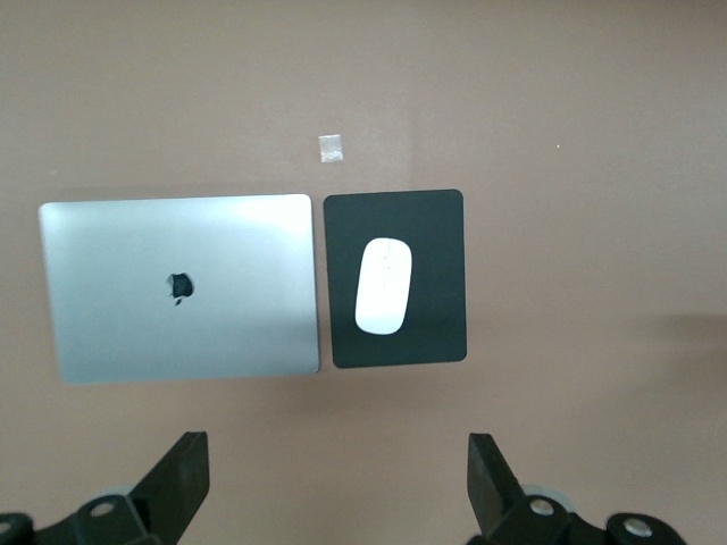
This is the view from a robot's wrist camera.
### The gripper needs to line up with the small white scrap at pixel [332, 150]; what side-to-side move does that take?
0.030 m left

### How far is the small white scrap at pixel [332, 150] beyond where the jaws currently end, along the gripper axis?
Approx. 0.355 m

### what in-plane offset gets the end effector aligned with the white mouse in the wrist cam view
0.030 m right, 0.031 m up

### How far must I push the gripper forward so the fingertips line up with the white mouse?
Approx. 0.361 m

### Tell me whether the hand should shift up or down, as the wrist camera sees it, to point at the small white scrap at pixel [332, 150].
Up

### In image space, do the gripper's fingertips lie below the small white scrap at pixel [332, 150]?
Yes

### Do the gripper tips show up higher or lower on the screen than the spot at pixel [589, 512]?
Higher

